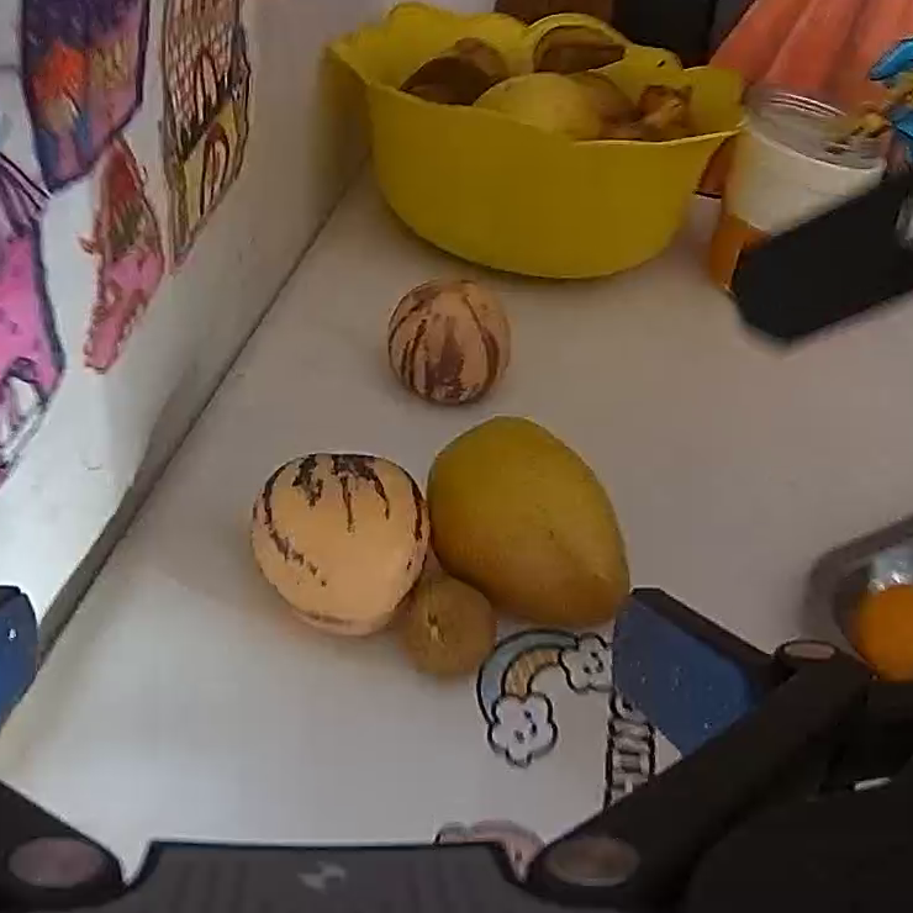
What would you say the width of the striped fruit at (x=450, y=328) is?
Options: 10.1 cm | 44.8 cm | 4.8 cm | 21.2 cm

4.8 cm

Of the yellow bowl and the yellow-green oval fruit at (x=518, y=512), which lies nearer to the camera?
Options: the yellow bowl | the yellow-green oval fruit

the yellow-green oval fruit

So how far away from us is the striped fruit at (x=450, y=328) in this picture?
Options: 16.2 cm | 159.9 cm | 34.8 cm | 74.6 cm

34.8 cm

